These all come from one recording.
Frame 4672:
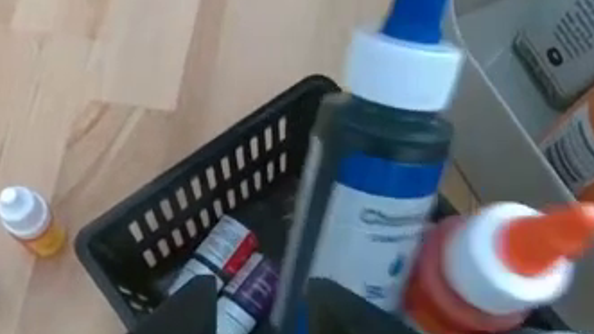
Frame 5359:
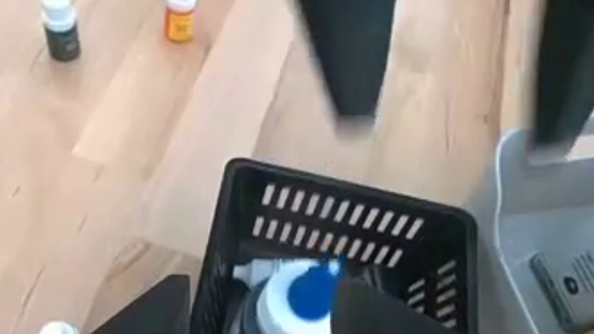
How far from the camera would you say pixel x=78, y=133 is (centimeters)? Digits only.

30.9

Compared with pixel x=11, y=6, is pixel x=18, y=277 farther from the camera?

No

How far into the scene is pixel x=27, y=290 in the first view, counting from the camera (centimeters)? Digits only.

22.9

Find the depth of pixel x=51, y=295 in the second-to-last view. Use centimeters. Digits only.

22.9

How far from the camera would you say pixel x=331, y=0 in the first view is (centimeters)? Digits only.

30.8

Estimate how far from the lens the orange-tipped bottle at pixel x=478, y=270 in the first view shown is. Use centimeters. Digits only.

14.9

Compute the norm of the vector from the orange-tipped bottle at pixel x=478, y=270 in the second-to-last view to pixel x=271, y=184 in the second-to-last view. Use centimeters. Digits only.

11.7

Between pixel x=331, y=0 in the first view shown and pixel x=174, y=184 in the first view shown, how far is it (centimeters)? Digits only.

15.2

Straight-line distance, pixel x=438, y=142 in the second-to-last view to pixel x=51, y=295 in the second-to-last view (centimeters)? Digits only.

17.0

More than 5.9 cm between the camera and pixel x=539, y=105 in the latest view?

Yes

